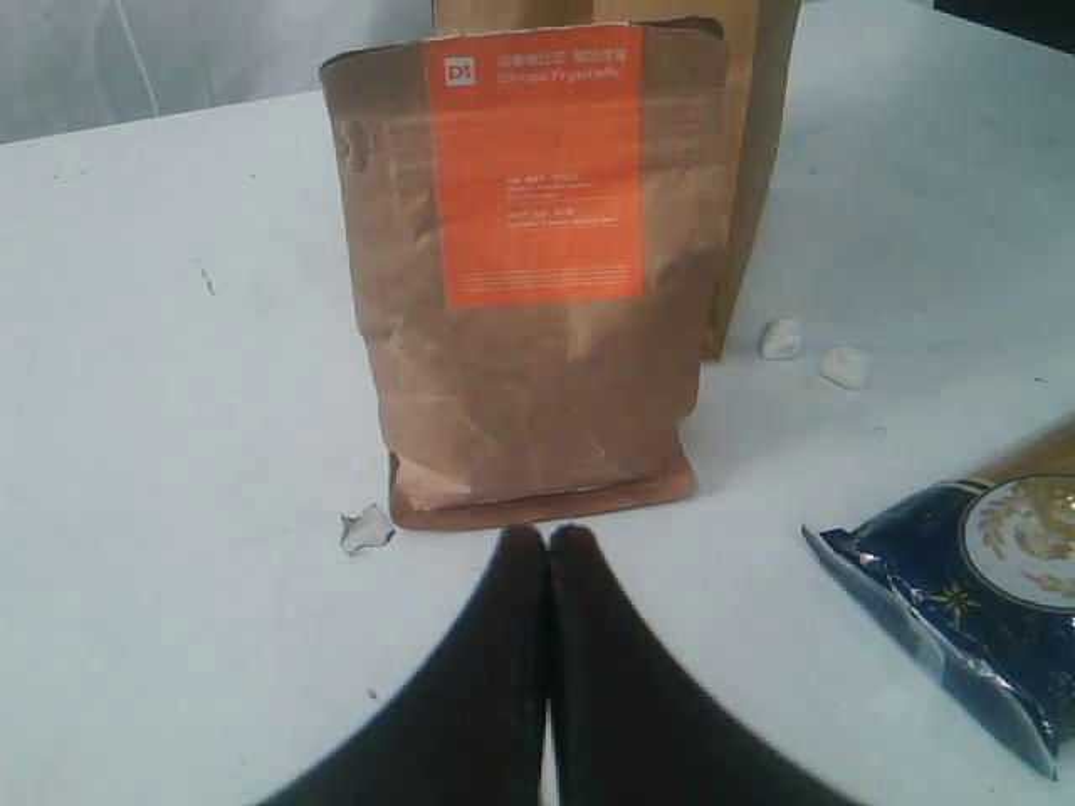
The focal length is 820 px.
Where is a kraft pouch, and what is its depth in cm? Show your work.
Position in the image: (540, 269)
Edge pixels: (356, 295), (721, 251)
Size in pixels = sqrt((721 - 356)^2 + (295 - 251)^2) = 368 px
Real size: about 11.7 cm
Distance = focal length * real size / size in pixels = 820 * 11.7 / 368 = 26.1 cm
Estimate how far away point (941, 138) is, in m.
0.560
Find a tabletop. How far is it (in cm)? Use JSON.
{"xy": [168, 420], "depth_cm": 36.5}
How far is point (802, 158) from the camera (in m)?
0.544
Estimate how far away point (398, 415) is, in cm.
28.7
